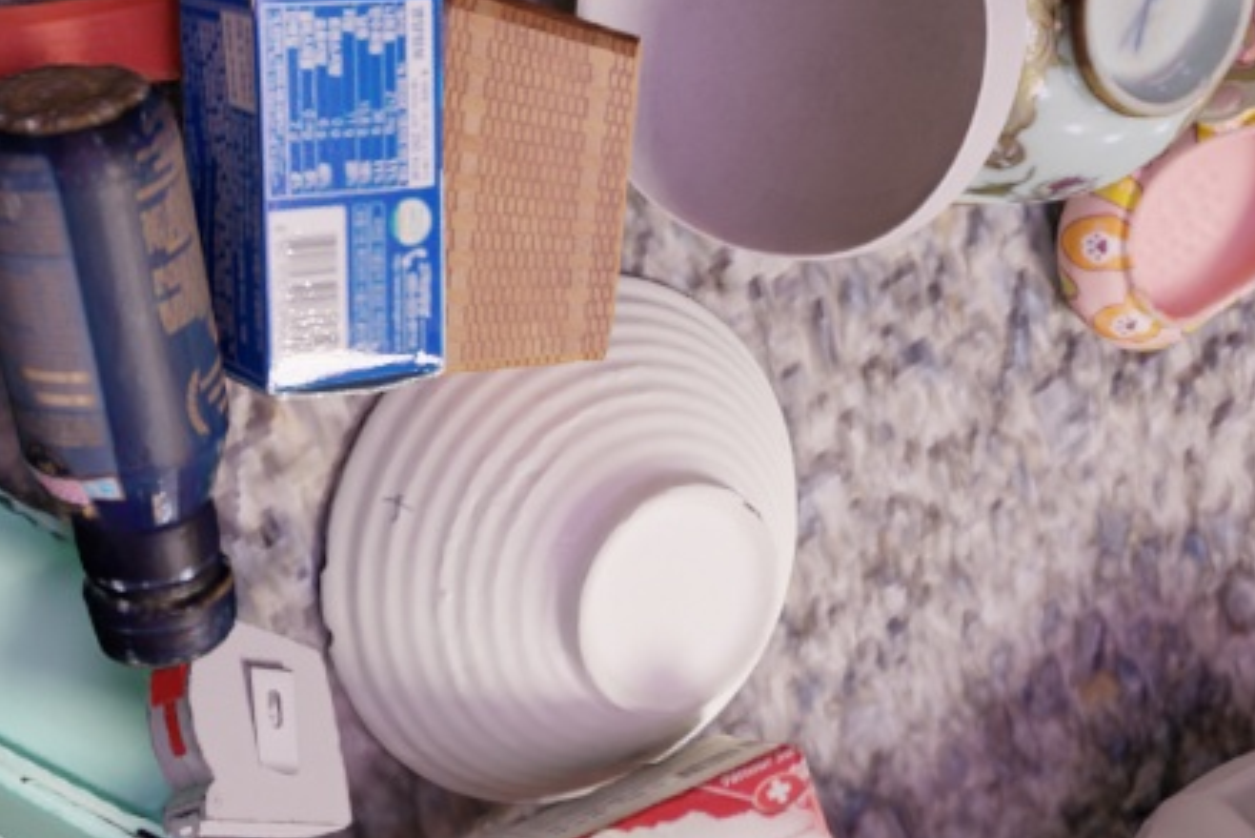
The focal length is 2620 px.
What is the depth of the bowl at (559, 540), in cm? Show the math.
Opposite edges: (619, 280), (619, 777)
True size ≈ 15.5 cm
Size in the image = 777 − 280 = 497 px
Distance from the camera = focal length × true size / size in the image = 2620 × 15.5 / 497 = 81.7 cm
